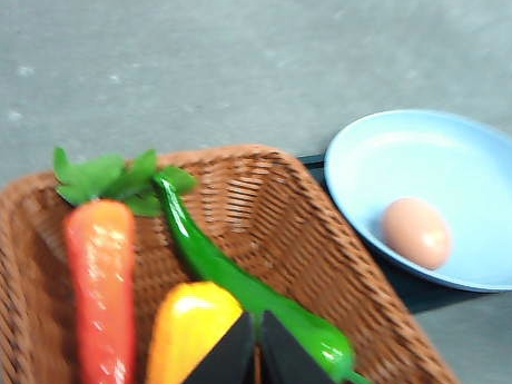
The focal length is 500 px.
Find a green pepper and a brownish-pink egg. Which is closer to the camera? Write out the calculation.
Green pepper: pixel (320, 336), depth ≈ 27.7 cm
Brownish-pink egg: pixel (416, 230), depth ≈ 36.5 cm
Compare the depths: 27.7 < 36.5
Closer to the camera: green pepper
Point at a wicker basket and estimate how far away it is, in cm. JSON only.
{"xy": [257, 203], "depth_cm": 36.3}
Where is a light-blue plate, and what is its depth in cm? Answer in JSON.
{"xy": [510, 208], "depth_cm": 44.2}
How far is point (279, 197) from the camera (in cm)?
35.1
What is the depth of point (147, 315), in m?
0.304
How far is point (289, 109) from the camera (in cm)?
51.4
